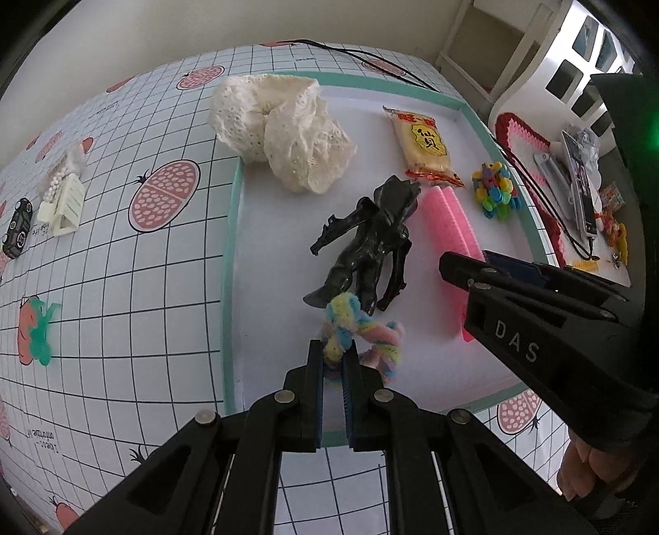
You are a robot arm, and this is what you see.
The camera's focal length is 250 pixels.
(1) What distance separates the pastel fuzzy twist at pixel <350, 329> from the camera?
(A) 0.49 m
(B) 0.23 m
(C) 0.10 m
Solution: (C)
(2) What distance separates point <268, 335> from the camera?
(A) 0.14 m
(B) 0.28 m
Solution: (A)
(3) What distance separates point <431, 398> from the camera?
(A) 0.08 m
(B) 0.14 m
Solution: (B)
